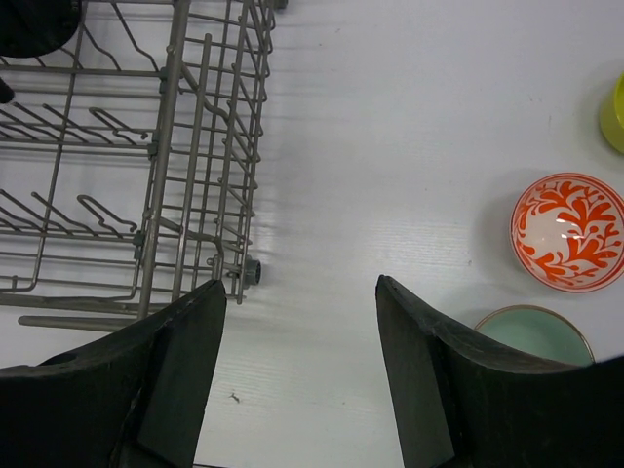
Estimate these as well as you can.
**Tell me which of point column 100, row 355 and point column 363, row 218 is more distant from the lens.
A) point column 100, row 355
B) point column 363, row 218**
B

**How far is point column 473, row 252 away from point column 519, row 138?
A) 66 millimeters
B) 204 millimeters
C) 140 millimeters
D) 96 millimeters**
C

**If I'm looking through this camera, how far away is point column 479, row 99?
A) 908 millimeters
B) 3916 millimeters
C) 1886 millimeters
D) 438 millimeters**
D

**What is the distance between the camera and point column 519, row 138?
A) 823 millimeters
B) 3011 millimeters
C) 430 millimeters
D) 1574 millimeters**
C

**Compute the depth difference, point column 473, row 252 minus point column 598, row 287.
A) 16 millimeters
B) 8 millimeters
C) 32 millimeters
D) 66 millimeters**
D

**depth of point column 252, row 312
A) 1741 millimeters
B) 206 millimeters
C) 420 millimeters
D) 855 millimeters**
C

